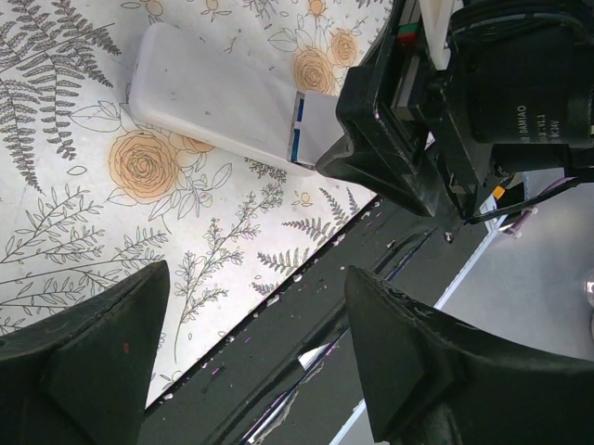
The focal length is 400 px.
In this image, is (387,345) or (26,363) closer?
(26,363)

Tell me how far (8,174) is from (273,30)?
18.9 centimetres

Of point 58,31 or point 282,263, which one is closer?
point 58,31

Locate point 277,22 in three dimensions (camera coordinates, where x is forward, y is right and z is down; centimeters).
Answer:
(27.7, -1.4, -13.9)

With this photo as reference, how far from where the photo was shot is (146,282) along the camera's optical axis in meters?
0.116

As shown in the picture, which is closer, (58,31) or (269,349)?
(58,31)

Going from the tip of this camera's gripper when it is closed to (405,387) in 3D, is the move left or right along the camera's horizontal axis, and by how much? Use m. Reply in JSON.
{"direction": "right", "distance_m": 0.039}

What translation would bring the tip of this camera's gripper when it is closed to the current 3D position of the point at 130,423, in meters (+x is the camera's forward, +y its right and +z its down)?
(-0.045, -0.030, 0.034)

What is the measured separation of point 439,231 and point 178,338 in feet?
0.862

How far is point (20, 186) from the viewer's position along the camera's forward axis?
0.588 ft

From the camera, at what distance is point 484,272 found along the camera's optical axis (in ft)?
1.438

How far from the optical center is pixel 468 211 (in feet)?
1.334

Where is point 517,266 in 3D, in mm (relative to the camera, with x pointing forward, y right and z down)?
(483, 255, 51)

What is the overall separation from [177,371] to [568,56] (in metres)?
0.230

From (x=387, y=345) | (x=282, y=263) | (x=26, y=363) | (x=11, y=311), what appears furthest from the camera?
(x=282, y=263)

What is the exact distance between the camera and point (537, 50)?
0.143m

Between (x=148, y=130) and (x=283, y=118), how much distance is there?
0.277ft

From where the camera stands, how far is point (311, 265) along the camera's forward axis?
291mm

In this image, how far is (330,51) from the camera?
30.8cm

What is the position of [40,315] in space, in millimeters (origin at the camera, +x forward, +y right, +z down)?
(183, -125, 46)

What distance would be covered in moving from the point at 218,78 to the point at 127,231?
101mm

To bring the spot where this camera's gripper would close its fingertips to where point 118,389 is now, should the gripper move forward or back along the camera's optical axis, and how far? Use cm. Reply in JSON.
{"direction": "back", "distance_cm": 5.5}

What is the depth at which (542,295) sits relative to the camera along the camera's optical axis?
20.62 inches

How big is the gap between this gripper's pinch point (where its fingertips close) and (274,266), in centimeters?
12.3

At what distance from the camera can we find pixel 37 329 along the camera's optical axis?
0.263 ft

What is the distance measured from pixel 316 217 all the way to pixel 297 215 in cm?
1.8

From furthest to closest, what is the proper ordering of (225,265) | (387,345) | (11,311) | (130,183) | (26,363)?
(225,265) > (130,183) > (11,311) > (387,345) > (26,363)
